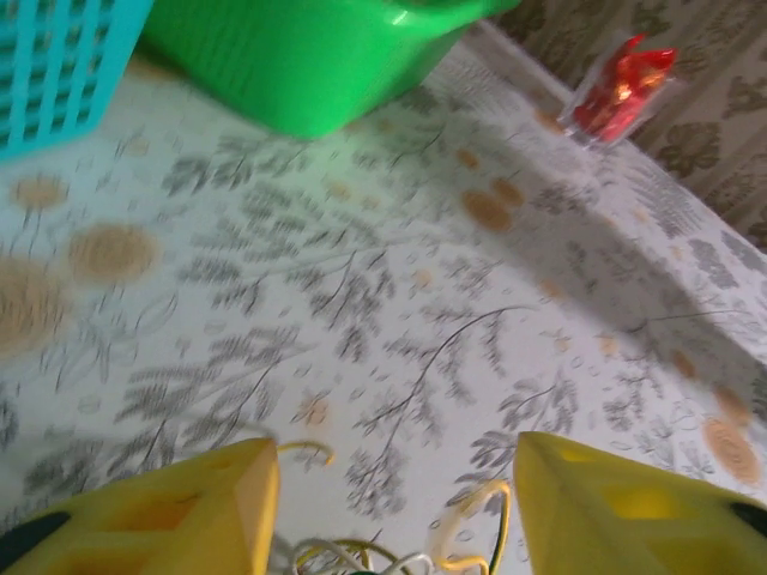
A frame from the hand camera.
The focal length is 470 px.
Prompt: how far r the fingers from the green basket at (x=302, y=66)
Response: roughly 191 millimetres

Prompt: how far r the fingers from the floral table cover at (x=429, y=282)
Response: roughly 157 millimetres

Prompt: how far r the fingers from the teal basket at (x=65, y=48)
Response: roughly 165 millimetres

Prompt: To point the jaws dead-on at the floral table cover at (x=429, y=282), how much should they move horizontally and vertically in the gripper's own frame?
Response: right 20 millimetres, down 32 millimetres

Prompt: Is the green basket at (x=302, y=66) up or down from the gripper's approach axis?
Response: up

